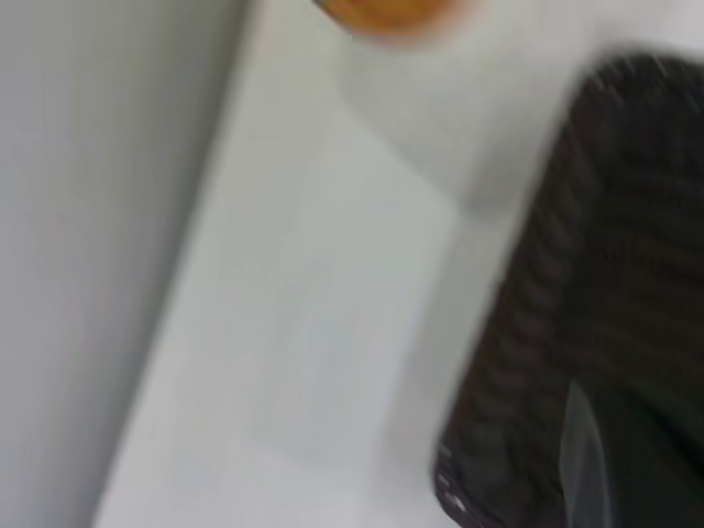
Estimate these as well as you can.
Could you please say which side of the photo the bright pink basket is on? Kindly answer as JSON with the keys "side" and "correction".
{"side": "right", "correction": "The basket is dark brown or black, not bright pink."}
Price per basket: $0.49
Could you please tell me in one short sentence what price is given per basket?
The price given is $0.49 per basket.
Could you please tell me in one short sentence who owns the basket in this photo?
I'm sorry, but I can't tell from the photo who owns the basket.
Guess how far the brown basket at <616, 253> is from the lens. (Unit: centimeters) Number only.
43.8
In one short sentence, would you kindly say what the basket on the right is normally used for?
A basket is normally used for holding or storing things.
